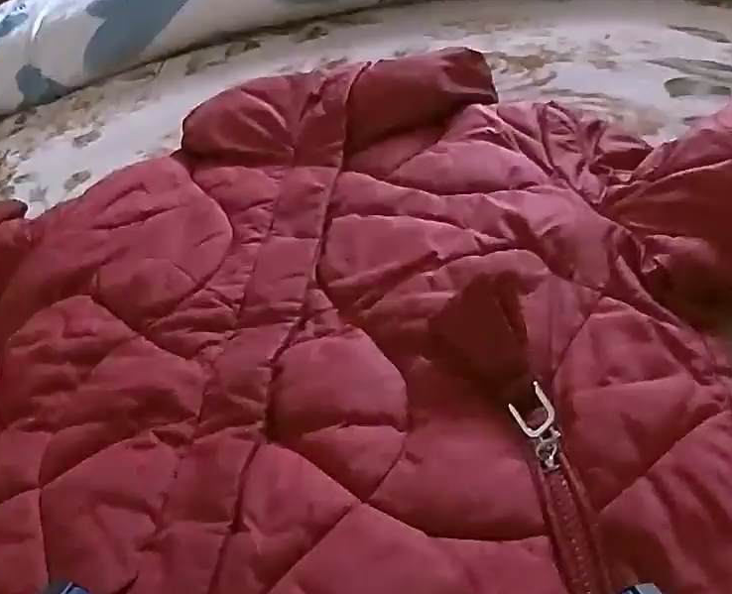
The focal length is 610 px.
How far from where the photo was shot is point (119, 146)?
664 millimetres

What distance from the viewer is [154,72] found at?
859 millimetres

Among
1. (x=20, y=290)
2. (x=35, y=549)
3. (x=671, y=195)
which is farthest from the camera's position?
(x=20, y=290)

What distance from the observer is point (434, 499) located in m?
0.22

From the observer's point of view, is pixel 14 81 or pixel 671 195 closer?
pixel 671 195

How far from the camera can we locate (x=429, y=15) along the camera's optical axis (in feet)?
2.49

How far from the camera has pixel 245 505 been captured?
0.735ft

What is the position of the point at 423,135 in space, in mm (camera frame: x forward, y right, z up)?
(441, 42, 121)

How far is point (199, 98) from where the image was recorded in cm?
71.0

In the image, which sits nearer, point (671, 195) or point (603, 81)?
point (671, 195)

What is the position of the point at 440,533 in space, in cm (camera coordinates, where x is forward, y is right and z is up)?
(20.5, 2.7, -8.3)

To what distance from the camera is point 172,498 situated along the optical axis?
9.42 inches

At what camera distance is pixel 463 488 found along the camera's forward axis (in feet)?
0.72

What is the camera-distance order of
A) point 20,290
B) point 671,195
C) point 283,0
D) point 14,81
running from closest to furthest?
point 671,195 < point 20,290 < point 283,0 < point 14,81

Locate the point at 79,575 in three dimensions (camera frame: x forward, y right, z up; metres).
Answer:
(0.211, -0.118, -0.110)

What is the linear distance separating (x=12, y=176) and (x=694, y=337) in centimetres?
79.6

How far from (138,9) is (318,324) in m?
0.79

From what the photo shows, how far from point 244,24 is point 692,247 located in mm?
766

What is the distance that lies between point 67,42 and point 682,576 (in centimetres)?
108.8

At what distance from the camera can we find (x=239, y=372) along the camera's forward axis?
0.28 m

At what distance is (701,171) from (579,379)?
0.15 m

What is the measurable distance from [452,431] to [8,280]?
1.110 feet

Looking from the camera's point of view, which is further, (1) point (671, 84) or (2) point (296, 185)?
(1) point (671, 84)
